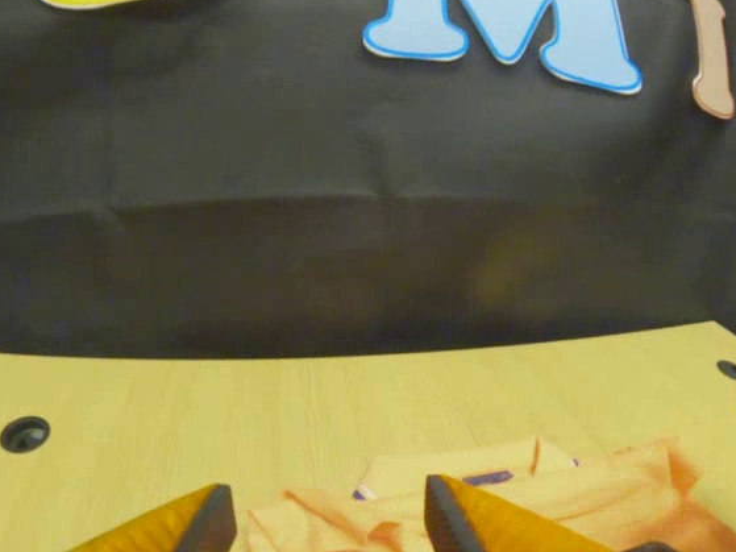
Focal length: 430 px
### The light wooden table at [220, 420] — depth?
Depth: 14.2 inches.

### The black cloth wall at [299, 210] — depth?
Depth: 18.3 inches.

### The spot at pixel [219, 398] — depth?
Depth: 15.5 inches.

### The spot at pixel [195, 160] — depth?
Depth: 16.8 inches.

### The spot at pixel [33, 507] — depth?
Depth: 8.8 inches.

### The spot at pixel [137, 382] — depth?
Depth: 15.8 inches.

